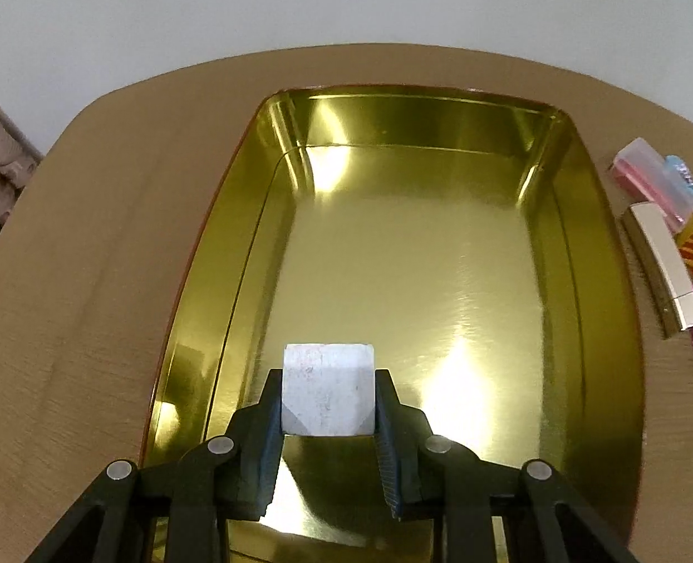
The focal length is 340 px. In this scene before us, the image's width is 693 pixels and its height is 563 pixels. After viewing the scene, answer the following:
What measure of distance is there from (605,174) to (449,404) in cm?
18.9

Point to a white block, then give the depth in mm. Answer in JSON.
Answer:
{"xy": [325, 387], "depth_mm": 105}

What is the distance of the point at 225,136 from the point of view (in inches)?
9.29

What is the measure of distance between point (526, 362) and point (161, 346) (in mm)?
184

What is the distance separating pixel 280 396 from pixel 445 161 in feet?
0.538

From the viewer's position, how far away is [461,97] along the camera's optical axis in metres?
0.168

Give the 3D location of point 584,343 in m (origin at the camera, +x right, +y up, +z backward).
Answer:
(0.113, -0.028, -0.133)

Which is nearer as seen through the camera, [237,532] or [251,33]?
[237,532]

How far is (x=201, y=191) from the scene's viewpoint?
21.1 centimetres

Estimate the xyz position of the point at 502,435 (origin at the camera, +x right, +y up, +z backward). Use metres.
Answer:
(0.068, -0.066, -0.127)

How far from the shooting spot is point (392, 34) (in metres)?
0.272

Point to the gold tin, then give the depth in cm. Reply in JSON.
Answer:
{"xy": [610, 359], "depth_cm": 11.0}

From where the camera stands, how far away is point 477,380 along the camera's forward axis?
14.0 centimetres

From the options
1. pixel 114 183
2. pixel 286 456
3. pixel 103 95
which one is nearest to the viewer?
pixel 286 456

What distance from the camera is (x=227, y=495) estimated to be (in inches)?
2.55

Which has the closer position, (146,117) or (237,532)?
(237,532)

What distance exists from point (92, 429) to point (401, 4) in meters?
0.406

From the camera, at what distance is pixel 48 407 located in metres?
0.153

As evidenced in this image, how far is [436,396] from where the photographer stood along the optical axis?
0.140 meters
